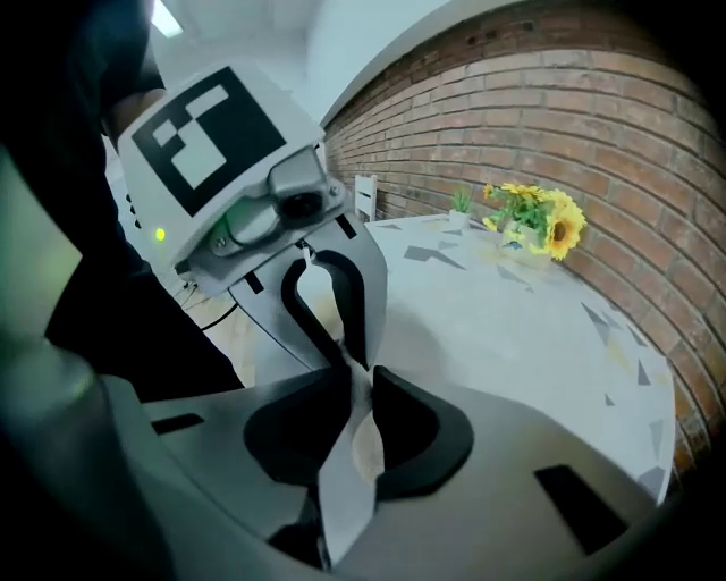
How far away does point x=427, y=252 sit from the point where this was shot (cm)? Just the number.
33
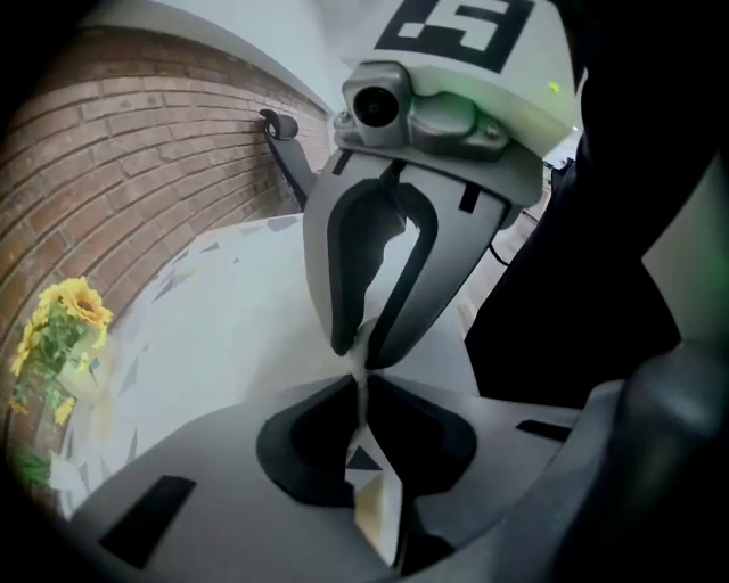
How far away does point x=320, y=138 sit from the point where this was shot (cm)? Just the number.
159
